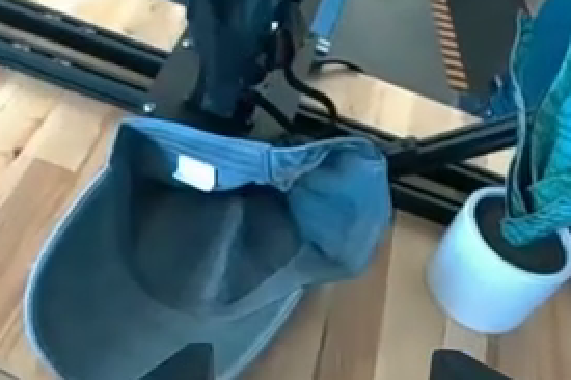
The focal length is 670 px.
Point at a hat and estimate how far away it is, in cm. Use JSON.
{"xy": [219, 221], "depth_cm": 50.5}
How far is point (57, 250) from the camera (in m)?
0.418
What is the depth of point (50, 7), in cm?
63.6
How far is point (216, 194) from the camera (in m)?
0.509
